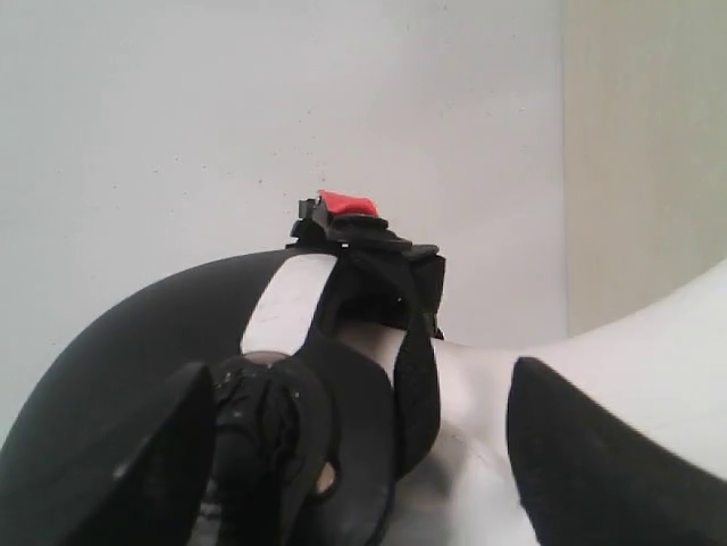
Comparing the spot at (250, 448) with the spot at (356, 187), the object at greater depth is the spot at (356, 187).
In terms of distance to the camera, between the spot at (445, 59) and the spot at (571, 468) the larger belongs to the spot at (445, 59).
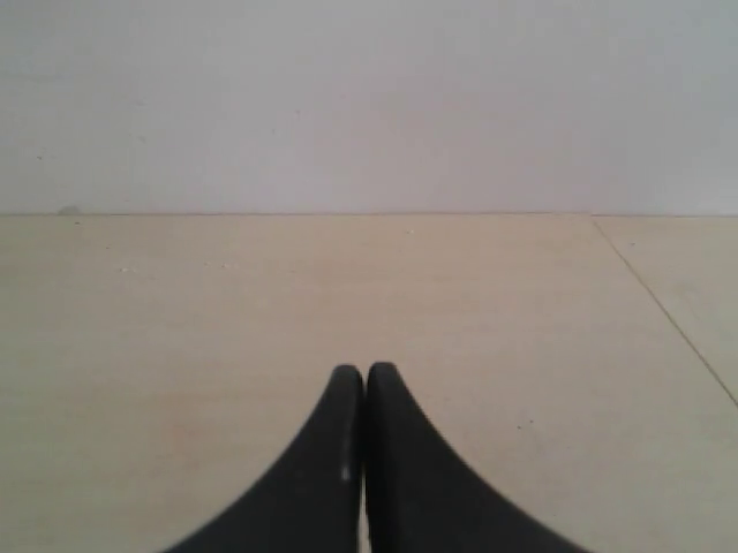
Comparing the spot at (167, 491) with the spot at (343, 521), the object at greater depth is the spot at (167, 491).
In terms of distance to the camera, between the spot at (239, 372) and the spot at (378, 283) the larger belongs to the spot at (378, 283).
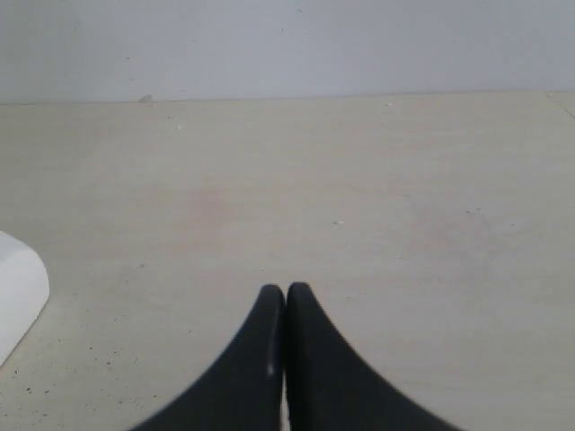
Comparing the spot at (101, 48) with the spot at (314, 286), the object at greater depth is the spot at (101, 48).
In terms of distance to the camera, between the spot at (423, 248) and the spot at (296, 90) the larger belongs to the spot at (296, 90).
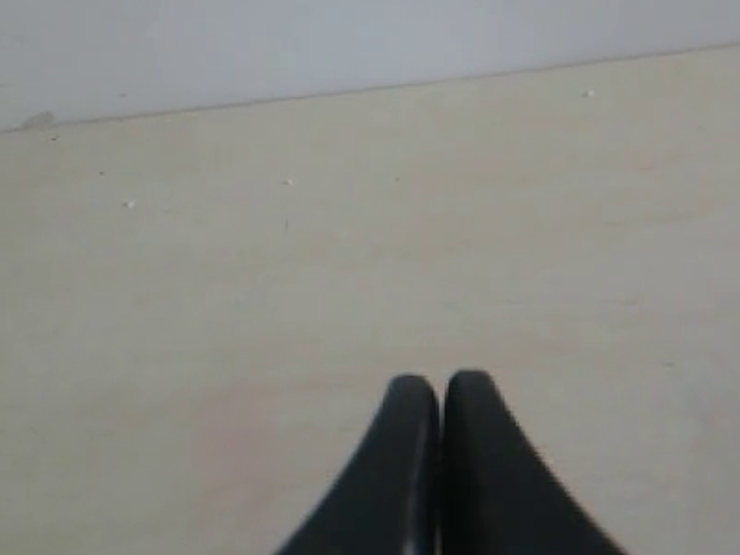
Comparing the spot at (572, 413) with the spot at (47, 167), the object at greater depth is the spot at (47, 167).
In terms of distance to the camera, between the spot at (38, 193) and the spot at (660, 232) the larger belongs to the spot at (38, 193).
